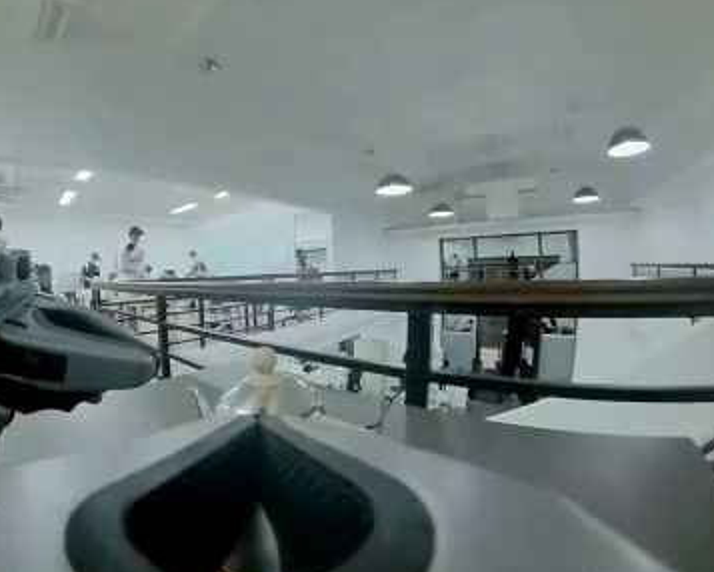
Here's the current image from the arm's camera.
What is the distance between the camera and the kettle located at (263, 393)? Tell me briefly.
The depth is 0.26m.
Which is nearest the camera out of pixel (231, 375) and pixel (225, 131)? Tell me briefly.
Going with pixel (231, 375).
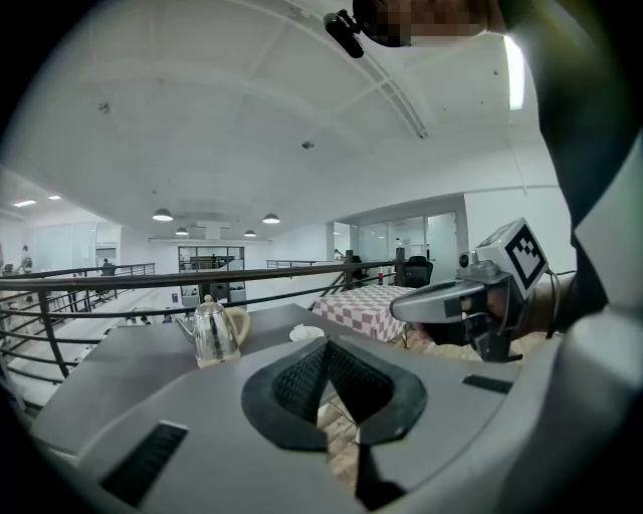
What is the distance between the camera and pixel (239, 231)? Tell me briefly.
The depth is 6.28m.
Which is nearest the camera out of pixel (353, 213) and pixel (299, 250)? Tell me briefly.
Going with pixel (353, 213).
